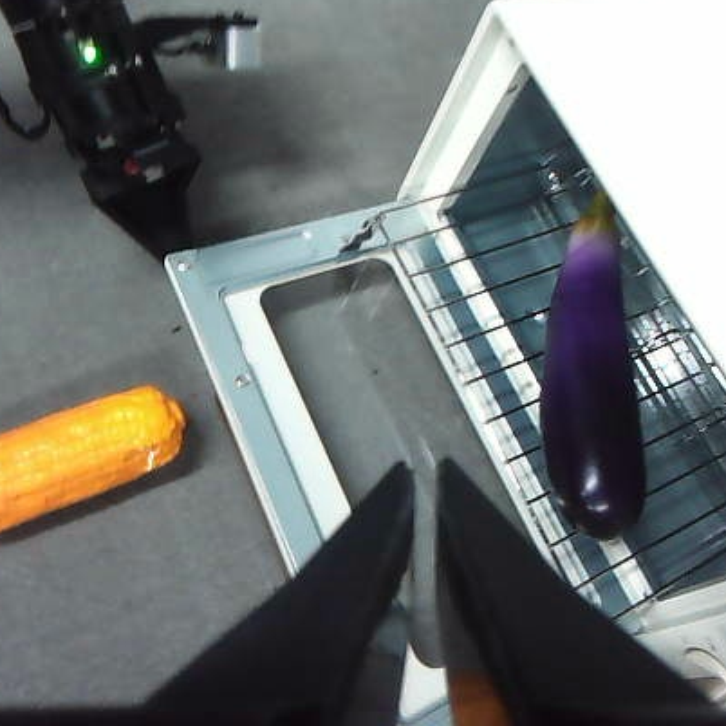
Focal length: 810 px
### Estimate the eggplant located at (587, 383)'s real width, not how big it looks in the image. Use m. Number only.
0.047

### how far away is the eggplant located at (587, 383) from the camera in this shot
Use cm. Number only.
41.8

